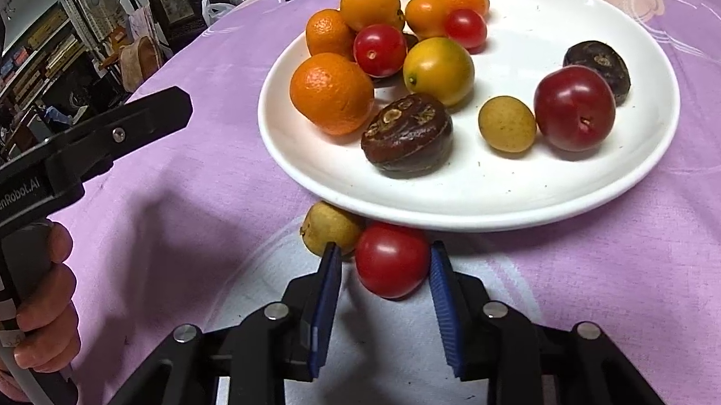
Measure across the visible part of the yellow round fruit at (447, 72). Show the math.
Physical size ≈ 3.7 cm
Opposite edges: (406, 56), (473, 83)
Size in the image = sqrt((473 - 406)^2 + (83 - 56)^2) = 72 px
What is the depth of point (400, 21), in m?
0.193
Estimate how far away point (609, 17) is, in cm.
16.7
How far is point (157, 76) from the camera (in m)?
0.360
